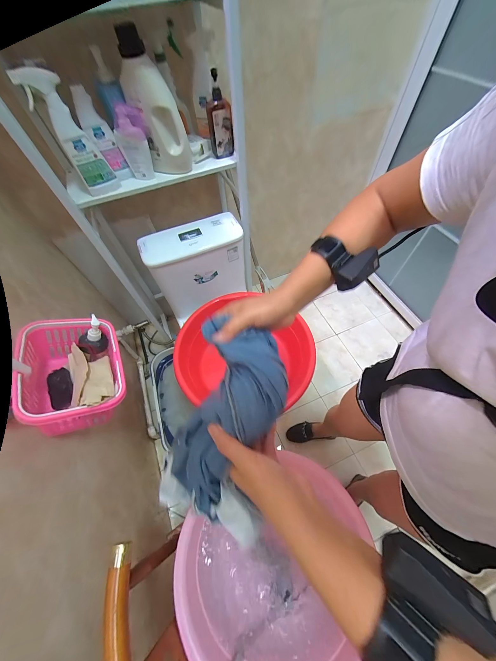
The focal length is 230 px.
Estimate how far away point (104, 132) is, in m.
0.612
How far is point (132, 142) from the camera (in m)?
0.631
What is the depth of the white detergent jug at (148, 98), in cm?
62.5
